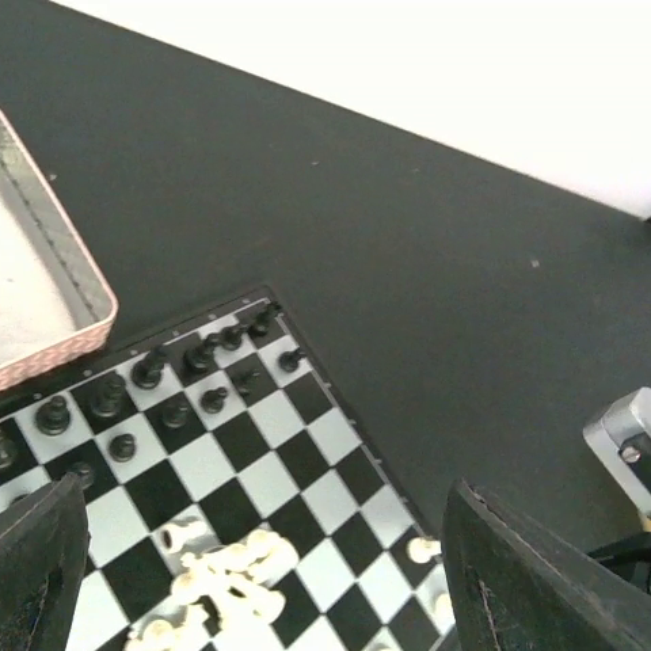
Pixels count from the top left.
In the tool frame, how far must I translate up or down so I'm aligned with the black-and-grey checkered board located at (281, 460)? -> down 15.5 cm
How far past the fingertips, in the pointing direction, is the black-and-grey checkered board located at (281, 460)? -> 20.4 cm
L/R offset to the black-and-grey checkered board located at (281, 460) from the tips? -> right 0.8 cm
